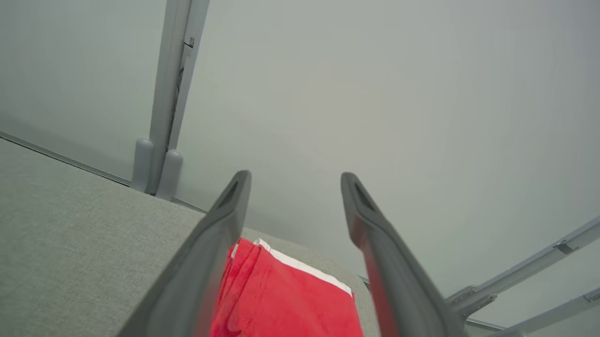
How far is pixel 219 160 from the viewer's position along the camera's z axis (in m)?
0.56

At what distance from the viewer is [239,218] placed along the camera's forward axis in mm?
88

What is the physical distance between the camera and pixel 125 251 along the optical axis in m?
0.23

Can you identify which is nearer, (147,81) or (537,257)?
(147,81)

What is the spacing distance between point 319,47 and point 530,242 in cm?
85.2

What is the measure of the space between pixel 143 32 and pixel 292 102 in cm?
29.9

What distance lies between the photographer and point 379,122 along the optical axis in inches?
19.24

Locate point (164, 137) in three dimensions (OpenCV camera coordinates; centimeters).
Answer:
(-31.3, -6.5, 53.6)

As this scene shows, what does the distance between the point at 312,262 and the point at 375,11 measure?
41.6cm

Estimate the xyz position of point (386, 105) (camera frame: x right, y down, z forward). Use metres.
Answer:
(0.178, -0.121, 0.467)

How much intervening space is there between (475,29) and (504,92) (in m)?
0.14

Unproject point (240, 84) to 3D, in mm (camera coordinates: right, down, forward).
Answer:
(-115, -161, 457)

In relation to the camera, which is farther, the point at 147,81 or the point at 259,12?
the point at 147,81

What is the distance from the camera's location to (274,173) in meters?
0.58

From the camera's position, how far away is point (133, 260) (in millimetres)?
227

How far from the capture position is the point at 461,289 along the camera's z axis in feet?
2.68

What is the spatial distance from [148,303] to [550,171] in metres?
0.79

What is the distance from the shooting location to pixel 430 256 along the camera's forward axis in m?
0.73

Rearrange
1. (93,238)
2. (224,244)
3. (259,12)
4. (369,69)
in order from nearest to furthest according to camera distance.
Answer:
1. (224,244)
2. (93,238)
3. (259,12)
4. (369,69)

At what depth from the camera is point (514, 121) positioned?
464mm

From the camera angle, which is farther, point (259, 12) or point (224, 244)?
point (259, 12)

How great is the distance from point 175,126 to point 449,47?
1.869ft

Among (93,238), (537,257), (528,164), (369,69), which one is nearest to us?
(93,238)
